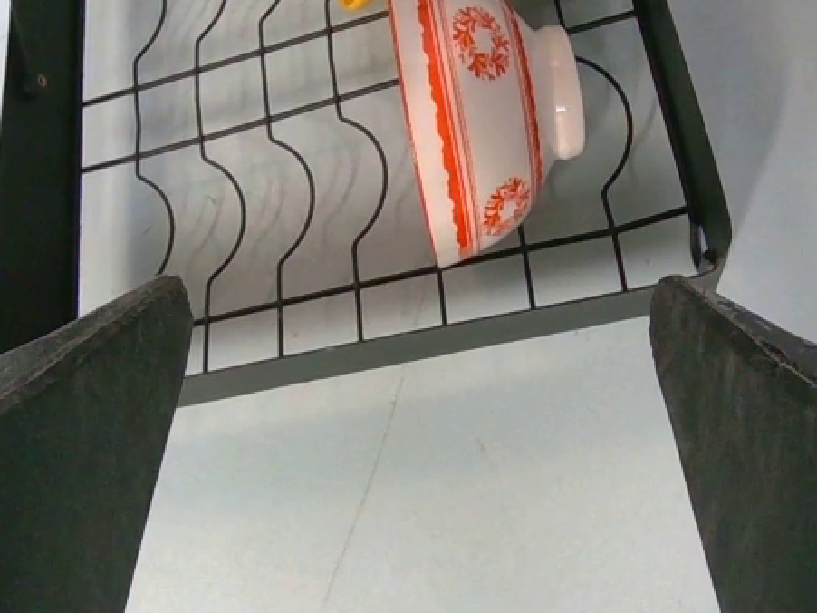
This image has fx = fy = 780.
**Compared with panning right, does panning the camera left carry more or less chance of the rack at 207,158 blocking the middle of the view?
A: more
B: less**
A: more

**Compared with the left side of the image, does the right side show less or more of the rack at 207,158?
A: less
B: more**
A: less

